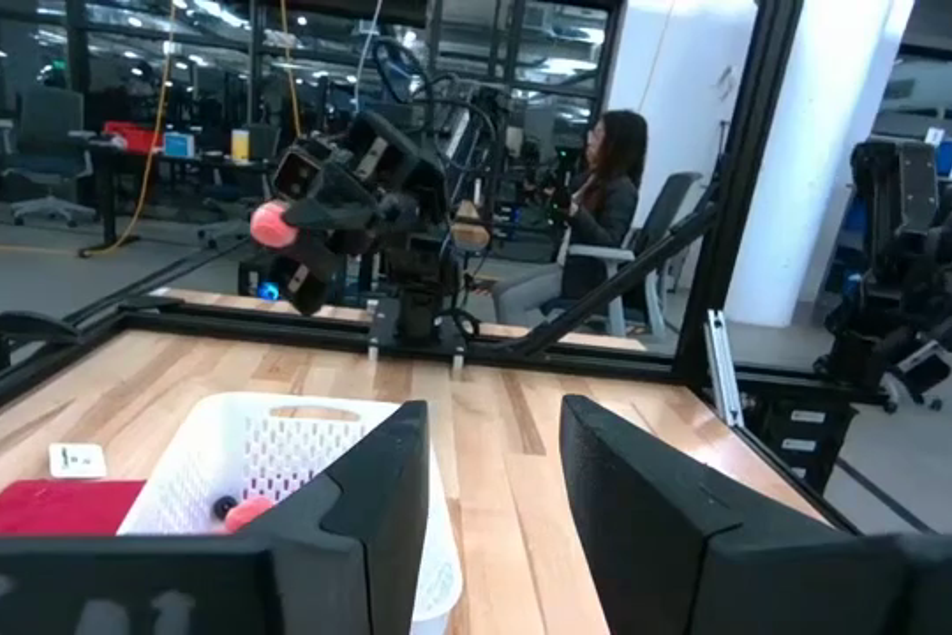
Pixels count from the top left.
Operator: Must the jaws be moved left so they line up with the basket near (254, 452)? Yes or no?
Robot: yes
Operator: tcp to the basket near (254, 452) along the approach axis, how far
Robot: Approximately 0.262 meters.
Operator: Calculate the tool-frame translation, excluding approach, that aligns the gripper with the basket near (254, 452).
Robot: Left: 0.147 meters and down: 0.176 meters.
